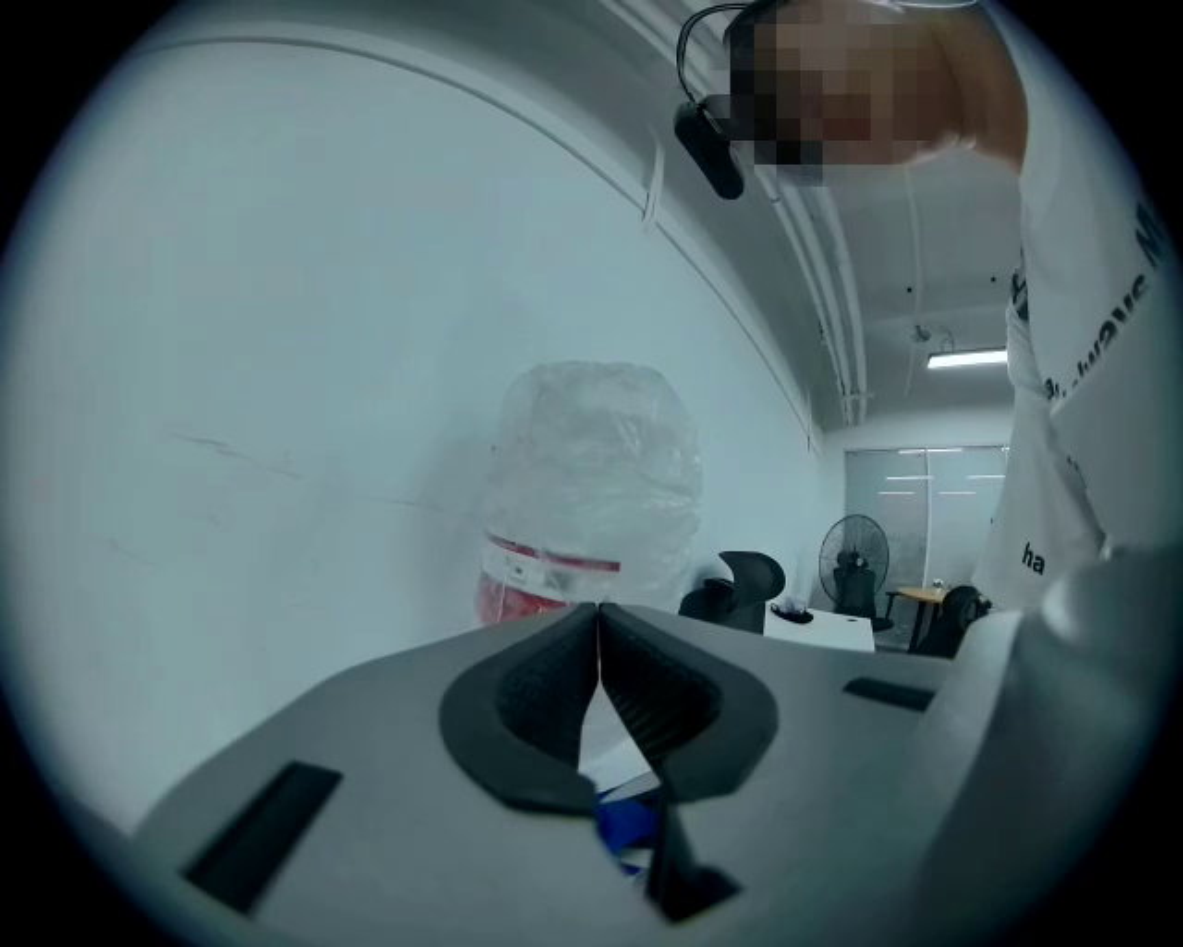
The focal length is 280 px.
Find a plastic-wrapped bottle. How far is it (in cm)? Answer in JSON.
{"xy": [594, 494], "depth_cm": 22.6}
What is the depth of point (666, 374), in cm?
70.4
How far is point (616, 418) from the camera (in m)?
0.23
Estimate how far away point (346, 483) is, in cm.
27.5
